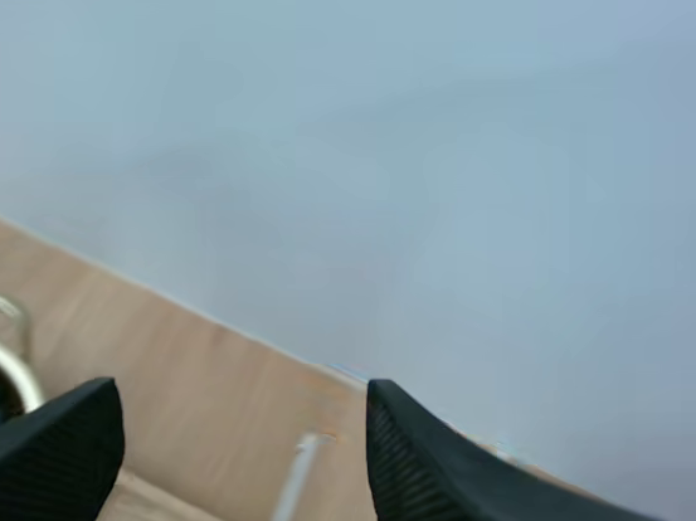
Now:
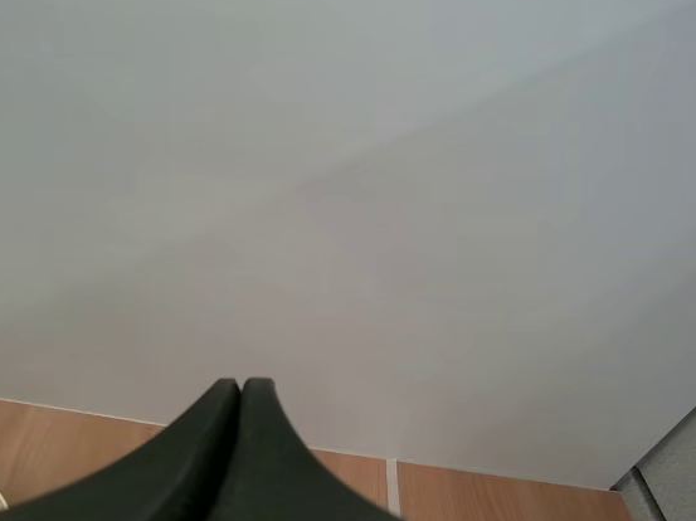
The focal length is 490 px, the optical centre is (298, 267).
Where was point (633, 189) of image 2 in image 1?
out of view
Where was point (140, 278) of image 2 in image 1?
[257, 156]
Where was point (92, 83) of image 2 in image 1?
out of view
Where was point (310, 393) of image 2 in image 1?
[434, 361]
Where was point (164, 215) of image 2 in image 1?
[322, 68]
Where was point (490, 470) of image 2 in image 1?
[621, 509]
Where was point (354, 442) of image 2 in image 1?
[461, 425]
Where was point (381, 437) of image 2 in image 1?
[500, 433]
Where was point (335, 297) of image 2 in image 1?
[540, 265]
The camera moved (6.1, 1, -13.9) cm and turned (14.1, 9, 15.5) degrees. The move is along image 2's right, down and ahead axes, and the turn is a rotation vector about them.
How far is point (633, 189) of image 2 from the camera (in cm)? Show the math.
Match in image 1: out of view, so can't triangulate
Estimated depth ~ 33.7 cm
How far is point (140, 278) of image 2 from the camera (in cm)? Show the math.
Match in image 1: (257, 156)
Lens distortion: small
With the camera's turn undone = (257, 156) rotated by (-14.1, -9, -15.5) degrees = (168, 301)
Shift in x = 168 - 140 = 28 px
Pixels from centre = 168 - 298 = -130 px
Depth = (focal length * move right - pixels from centre * move ahead) / shift = (490 * 6.1 - (-130) * (-13.9)) / 28 = (2989 - 1807) / 28 = 1182 / 28 = 42.2 cm
